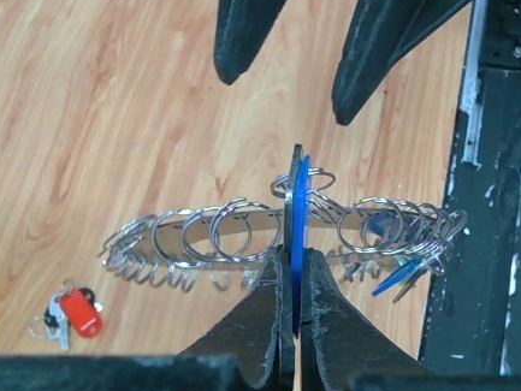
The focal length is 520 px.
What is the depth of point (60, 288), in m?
0.474
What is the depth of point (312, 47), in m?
0.533
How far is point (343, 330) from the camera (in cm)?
9.1
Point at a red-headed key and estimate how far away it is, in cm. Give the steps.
Position in the image: (81, 314)
Opposite edges: (66, 292), (95, 335)
Size in pixels = √((95 - 66)² + (335 - 292)²) = 52 px
Actual size ≈ 4.7 cm
Distance from the camera = focal length · actual size / size in pixels = 520 · 4.7 / 52 = 47.0 cm
